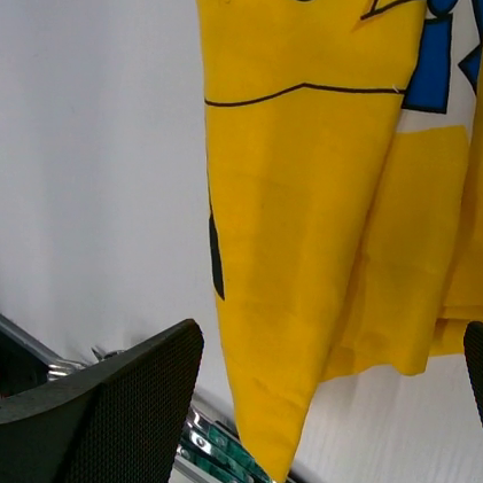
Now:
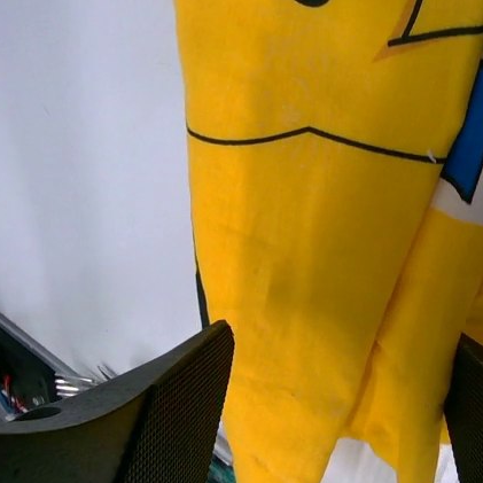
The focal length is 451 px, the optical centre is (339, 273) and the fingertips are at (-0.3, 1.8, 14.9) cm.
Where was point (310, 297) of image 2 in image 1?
[304, 219]
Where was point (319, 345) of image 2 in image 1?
[311, 260]
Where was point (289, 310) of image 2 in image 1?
[287, 234]
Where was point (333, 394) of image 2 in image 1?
[324, 302]
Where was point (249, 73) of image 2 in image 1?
[258, 53]
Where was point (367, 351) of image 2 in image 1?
[352, 257]
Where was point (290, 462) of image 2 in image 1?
[288, 376]
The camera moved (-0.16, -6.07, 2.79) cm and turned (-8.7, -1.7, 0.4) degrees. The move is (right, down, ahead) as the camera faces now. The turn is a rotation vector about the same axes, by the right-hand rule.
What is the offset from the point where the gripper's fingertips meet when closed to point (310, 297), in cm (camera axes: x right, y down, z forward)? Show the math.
In image 1: (304, 219)
Lens distortion: small
Without the rotation = (304, 219) rotated by (8.7, 1.7, -0.4) degrees = (316, 148)
Disparity in y = 148 - 297 = -149 px
Pixels from centre = 148 - 273 = -125 px
Depth = (focal length × move down - pixels from centre × move ahead) / disparity = (451 × (-6.07) - (-125) × 2.79) / (-149) = (-2737.57 - (-348.75)) / (-149) = -2388.82 / (-149) = 16.0 cm
Right of the camera = (x - centre x) × depth / focal length = (310 - 339) × 16.0 / 451 = -1.0 cm
Down from the camera = (y - centre y) × depth / focal length = (297 - 273) × 16.0 / 451 = 0.9 cm
Offset = (right, down, depth) - fingertips = (-1.0, 0.9, 16.0) - (-0.3, 1.8, 14.9) = (-0.7, -0.9, 1.1) cm
Would the fingertips close on that exact spot? maybe
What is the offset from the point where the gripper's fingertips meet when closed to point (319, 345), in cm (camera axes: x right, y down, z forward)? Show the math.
In image 1: (311, 260)
Lens distortion: small
Without the rotation = (311, 260) rotated by (8.7, 1.7, -0.4) degrees = (324, 191)
Disparity in y = 191 - 345 = -154 px
Pixels from centre = 191 - 273 = -82 px
Depth = (focal length × move down - pixels from centre × move ahead) / disparity = (451 × (-6.07) - (-82) × 2.79) / (-154) = (-2737.57 - (-228.78)) / (-154) = -2508.79 / (-154) = 16.3 cm
Right of the camera = (x - centre x) × depth / focal length = (319 - 339) × 16.3 / 451 = -0.7 cm
Down from the camera = (y - centre y) × depth / focal length = (345 - 273) × 16.3 / 451 = 2.6 cm
Offset = (right, down, depth) - fingertips = (-0.7, 2.6, 16.3) - (-0.3, 1.8, 14.9) = (-0.4, 0.8, 1.4) cm
Would the fingertips close on that exact spot? maybe
